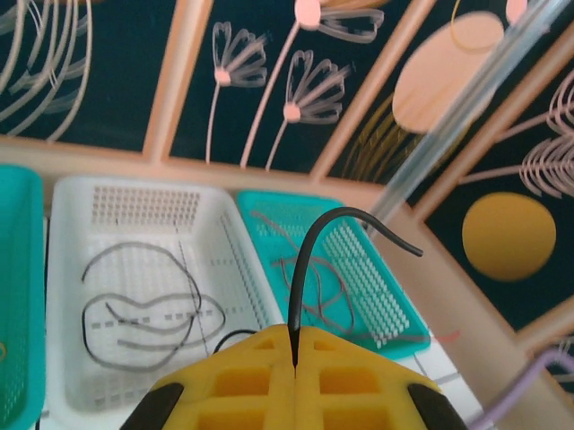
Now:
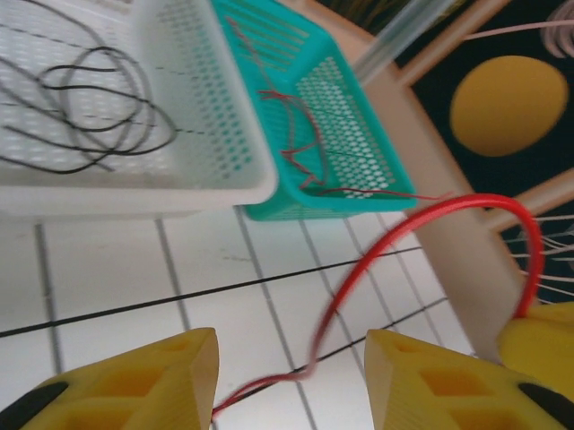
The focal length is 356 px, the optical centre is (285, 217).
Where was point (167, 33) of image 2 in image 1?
[216, 244]
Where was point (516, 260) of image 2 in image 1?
[561, 385]
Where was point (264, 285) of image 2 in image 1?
out of view
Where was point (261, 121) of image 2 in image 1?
[281, 311]
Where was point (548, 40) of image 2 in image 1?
[527, 180]
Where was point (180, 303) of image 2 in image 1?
out of view
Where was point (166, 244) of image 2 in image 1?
hidden
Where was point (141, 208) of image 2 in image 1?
hidden
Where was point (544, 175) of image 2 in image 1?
[560, 296]
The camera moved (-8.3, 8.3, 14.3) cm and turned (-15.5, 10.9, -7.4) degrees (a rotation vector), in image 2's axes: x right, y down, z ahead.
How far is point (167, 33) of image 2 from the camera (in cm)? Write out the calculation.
Match in image 1: (216, 244)
Lens distortion: small
Without the rotation = (216, 244) rotated by (15.5, -10.9, 7.4) degrees = (143, 131)
Parallax in y = 131 - 33 = 98 px
Pixels from centre = 131 - 217 = -86 px
Depth = (focal length · move down - pixels from centre · move ahead) / parallax = (356 · 8.3 - (-86) · 14.3) / 98 = (2954.8 - (-1229.8)) / 98 = 4184.6 / 98 = 42.7 cm
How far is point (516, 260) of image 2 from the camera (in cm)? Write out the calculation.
Match in image 1: (561, 385)
Lens distortion: small
Without the rotation = (561, 385) rotated by (15.5, -10.9, 7.4) degrees = (435, 290)
Parallax in x = 435 - 516 = -81 px
Pixels from centre = 435 - 285 = 150 px
Depth = (focal length · move right - pixels from centre · move ahead) / parallax = (356 · (-8.3) - 150 · 14.3) / (-81) = (-2954.8 - 2145) / (-81) = -5099.8 / (-81) = 63.0 cm
